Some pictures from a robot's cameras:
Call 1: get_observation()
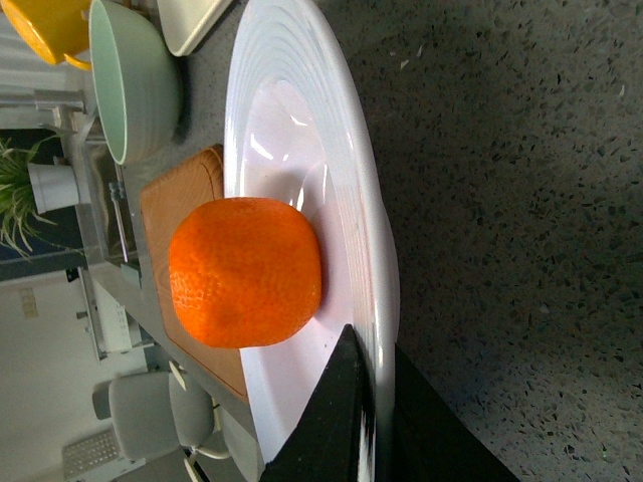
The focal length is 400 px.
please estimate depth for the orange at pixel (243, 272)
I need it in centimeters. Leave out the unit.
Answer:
14.9
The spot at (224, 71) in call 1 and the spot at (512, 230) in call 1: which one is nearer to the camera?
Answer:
spot at (512, 230) in call 1
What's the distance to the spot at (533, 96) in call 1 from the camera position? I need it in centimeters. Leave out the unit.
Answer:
11.7
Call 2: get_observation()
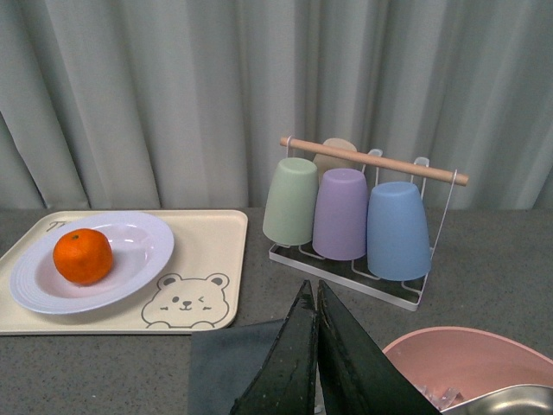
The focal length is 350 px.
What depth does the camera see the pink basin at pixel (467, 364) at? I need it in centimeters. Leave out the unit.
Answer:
32.3
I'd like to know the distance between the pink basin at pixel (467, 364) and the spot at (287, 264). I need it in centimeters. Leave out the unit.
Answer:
28.2
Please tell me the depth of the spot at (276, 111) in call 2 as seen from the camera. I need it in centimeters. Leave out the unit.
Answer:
59.5
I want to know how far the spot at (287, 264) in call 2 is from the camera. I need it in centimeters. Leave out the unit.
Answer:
54.4
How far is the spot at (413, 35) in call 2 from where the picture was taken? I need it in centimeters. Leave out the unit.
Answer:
53.5
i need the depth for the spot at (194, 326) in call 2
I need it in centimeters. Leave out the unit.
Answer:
44.3
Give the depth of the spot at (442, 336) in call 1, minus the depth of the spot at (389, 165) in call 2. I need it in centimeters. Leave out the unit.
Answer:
-28.5
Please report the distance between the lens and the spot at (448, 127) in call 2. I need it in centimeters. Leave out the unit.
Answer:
63.6
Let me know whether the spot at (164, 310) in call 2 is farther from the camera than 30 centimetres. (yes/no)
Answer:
yes
